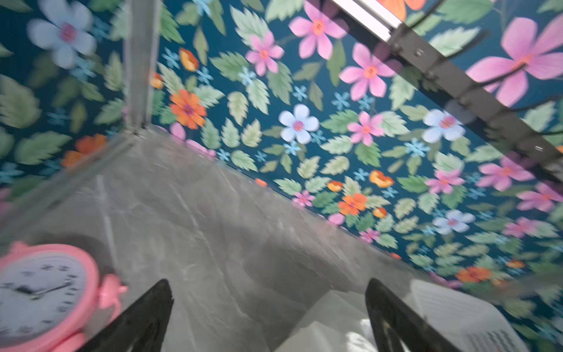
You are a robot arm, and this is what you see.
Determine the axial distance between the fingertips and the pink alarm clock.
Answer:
77 mm
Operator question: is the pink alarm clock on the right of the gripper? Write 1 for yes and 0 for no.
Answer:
0
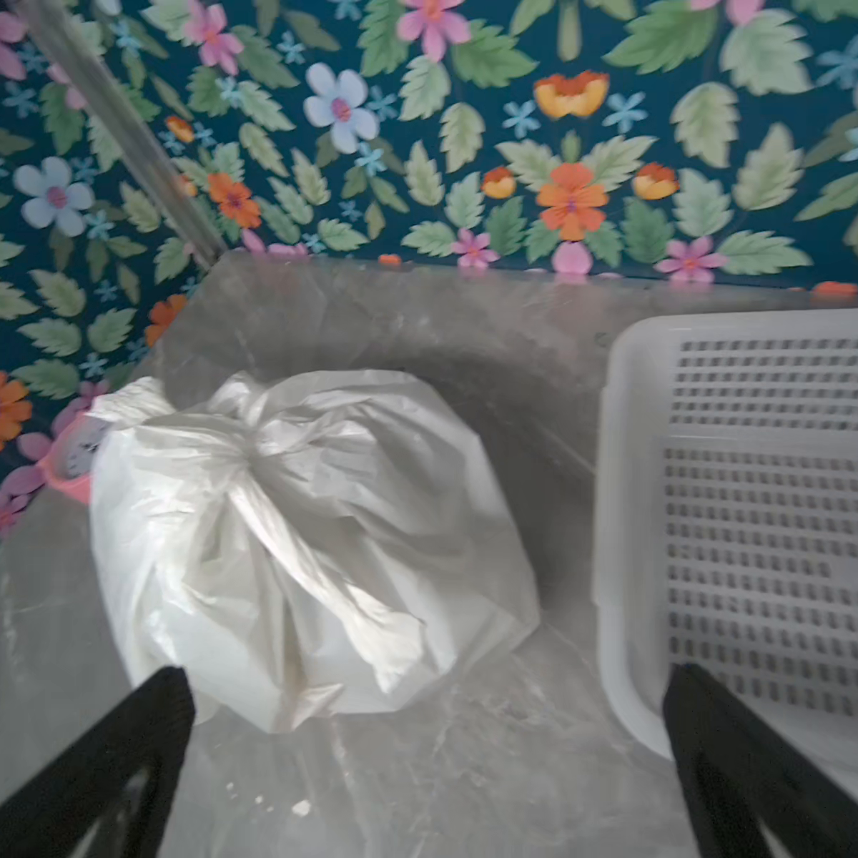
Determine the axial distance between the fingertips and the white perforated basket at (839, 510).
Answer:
221 mm
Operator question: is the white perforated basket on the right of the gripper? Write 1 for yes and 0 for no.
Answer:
1
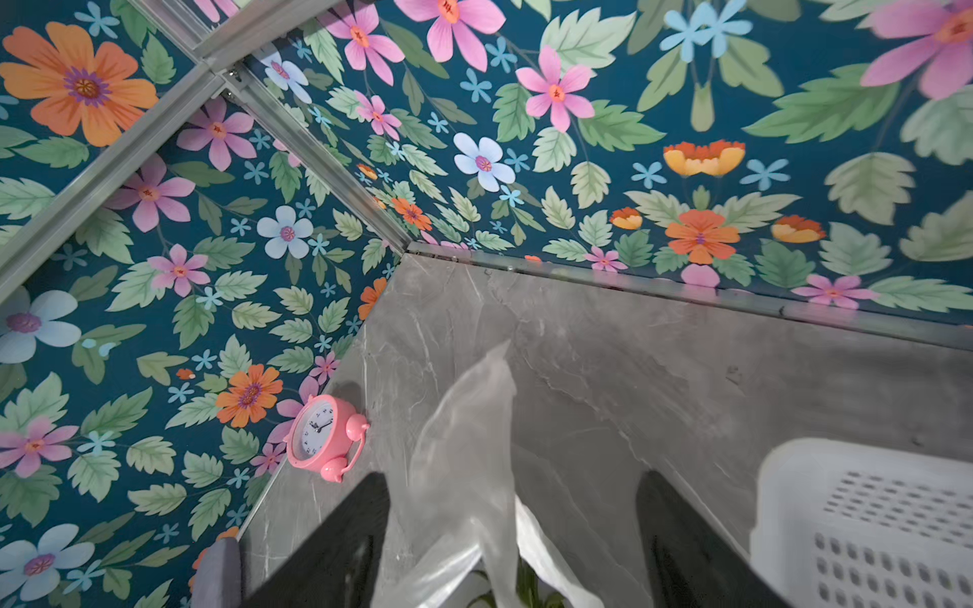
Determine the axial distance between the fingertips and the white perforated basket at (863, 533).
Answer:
97 mm
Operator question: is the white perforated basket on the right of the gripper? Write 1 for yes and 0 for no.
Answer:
1
